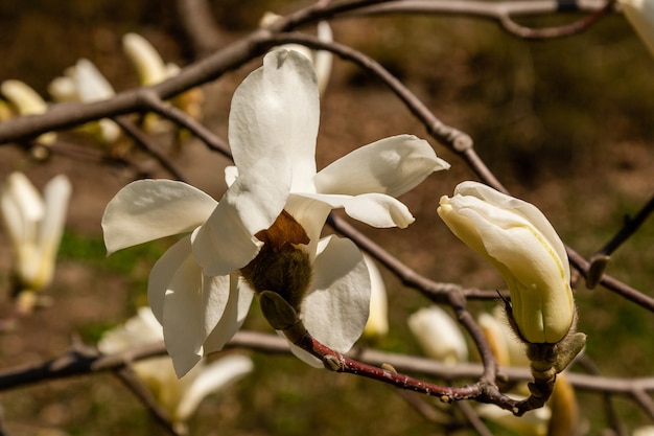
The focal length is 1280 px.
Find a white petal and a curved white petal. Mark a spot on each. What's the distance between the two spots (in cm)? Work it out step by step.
White petal: pixel (185, 303), depth ≈ 45.6 cm
Curved white petal: pixel (277, 115), depth ≈ 45.6 cm
Difference across the image ≈ 7.5 cm
Depth difference = 45.6 − 45.6 = 0.0 cm
Total distance = √(difference across the image² + depth difference²) = √(7.5² + 0.0²) = 7.5 cm
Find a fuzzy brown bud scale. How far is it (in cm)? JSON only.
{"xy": [281, 261], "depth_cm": 46.2}
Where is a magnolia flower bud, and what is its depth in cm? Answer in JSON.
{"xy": [517, 256], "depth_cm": 44.9}
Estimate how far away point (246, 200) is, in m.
0.414
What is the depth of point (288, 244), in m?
0.464
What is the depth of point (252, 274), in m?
0.466
